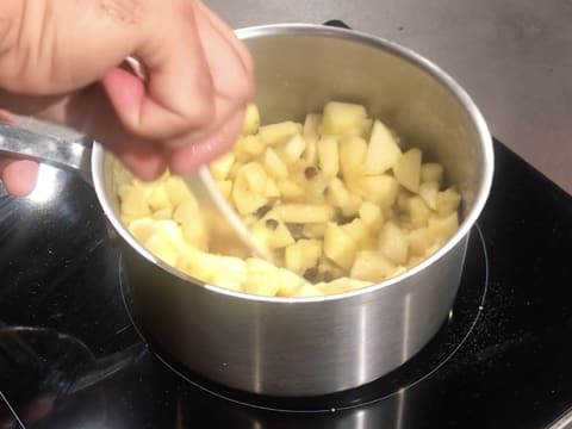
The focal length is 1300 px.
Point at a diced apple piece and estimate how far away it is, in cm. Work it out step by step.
Location: (304, 212)
Endpoints: (272, 211), (333, 213)
Apparent size = sqrt((333 - 272)^2 + (213 - 211)^2) = 61 px
Physical size ≈ 2.8 cm
Distance = focal length * physical size / apparent size = 1300 * 2.8 / 61 = 59.7 cm
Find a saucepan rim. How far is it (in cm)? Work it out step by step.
Location: (364, 41)
Endpoints: (117, 230), (482, 119)
Apparent size = sqrt((482 - 117)^2 + (230 - 119)^2) = 382 px
Physical size ≈ 16.7 cm
Distance = focal length * physical size / apparent size = 1300 * 16.7 / 382 = 56.8 cm
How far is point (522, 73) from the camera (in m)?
0.70
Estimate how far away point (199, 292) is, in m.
0.49
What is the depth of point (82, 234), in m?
0.61
